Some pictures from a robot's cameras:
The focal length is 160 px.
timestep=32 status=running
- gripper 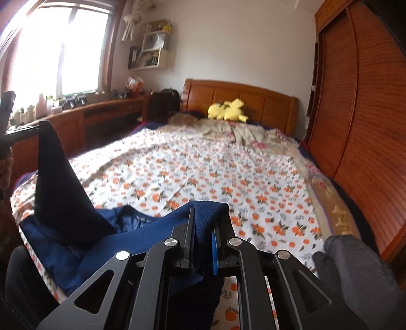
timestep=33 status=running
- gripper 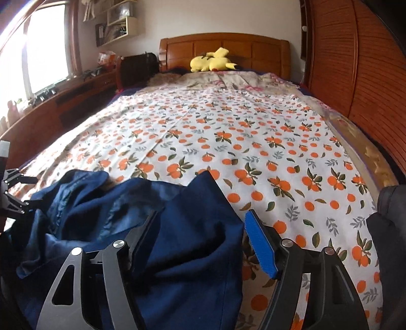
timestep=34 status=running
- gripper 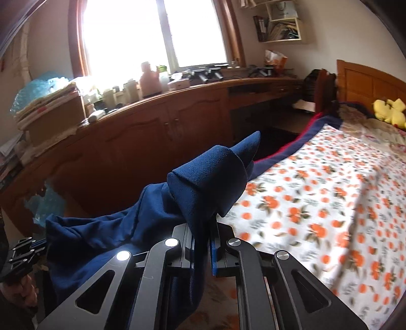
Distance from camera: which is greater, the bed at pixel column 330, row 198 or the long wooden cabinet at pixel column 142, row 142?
the long wooden cabinet
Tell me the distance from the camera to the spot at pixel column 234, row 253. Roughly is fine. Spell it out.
seven centimetres
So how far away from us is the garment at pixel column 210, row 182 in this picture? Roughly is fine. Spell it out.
ten centimetres
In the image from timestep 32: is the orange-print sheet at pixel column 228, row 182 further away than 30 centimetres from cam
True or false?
true
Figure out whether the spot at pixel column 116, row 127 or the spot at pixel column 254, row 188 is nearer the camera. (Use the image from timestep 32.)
the spot at pixel column 254, row 188
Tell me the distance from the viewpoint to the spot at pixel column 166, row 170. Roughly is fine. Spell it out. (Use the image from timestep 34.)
eighty-six centimetres
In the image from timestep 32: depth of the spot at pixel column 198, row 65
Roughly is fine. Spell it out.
one hundred seventy-seven centimetres
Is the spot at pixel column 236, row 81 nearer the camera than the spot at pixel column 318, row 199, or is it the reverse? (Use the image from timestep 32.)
the spot at pixel column 318, row 199
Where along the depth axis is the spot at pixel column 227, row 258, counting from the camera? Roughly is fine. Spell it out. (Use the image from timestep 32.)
seven centimetres
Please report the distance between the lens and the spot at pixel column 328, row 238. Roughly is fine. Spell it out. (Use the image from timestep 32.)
twenty-nine centimetres
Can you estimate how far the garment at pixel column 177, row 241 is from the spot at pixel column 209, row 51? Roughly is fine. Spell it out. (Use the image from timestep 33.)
one hundred eighty-three centimetres
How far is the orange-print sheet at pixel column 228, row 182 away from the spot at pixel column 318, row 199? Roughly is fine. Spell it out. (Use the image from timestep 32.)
forty centimetres
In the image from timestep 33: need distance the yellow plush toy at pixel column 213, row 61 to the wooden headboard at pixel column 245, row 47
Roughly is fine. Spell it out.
forty-four centimetres
